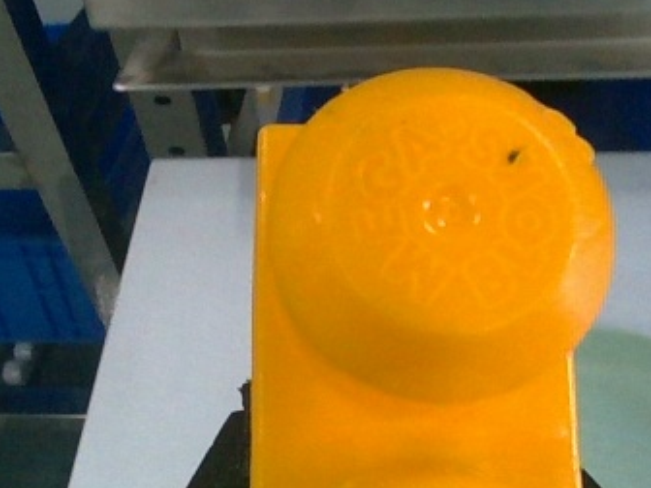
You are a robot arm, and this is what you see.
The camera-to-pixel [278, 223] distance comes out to 67 millimeters.
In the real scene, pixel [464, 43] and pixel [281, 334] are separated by 315 millimeters, point to point.
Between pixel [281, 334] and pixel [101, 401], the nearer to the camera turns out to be pixel [281, 334].
